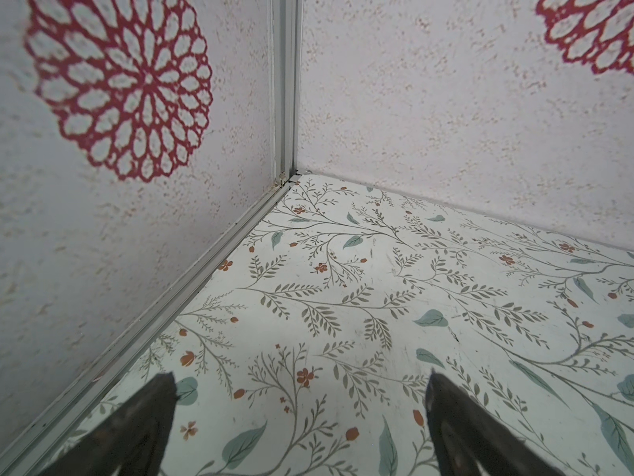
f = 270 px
Input: the depth at the spot at pixel (402, 362) (cm)? Reply in plain English.
Output: About 22.4 cm.
Input: What depth would a depth sensor at the camera report for the spot at pixel (169, 400) (cm)? Reply in plain English.
Output: Around 8.6 cm.
Input: Tell me how far into the scene the spot at pixel (378, 24) sits, measured from the camera. Answer in cm. Reply in plain English.
Output: 35.9 cm.
Input: Which lies at a shorter distance from the camera: the spot at pixel (340, 158) or the spot at pixel (25, 444)? Reply in plain English.
Output: Closer: the spot at pixel (25, 444)
Input: From where the camera sits, does the spot at pixel (128, 210) lie nearer than the spot at pixel (338, 209)? (yes/no)
Output: Yes
